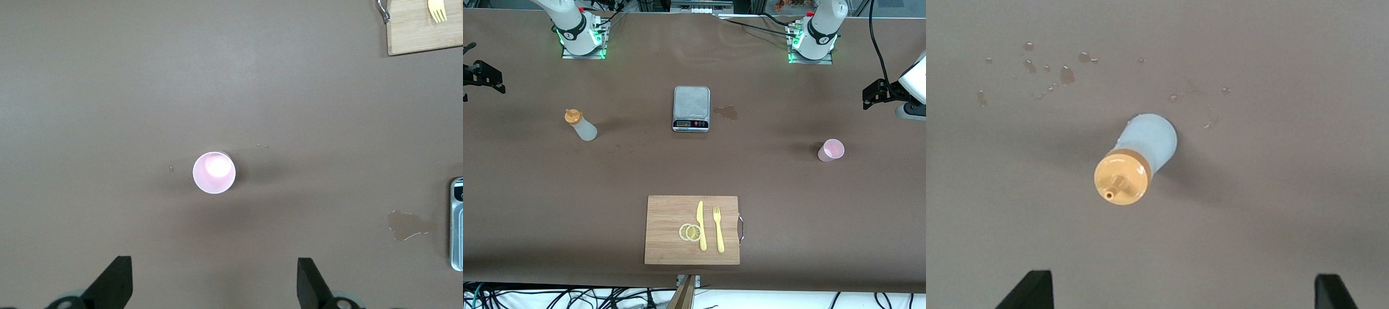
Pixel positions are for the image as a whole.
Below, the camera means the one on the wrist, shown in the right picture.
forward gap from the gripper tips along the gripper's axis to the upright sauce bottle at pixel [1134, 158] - 27.3 cm.
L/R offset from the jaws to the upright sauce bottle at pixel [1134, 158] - Left 6.8 cm.
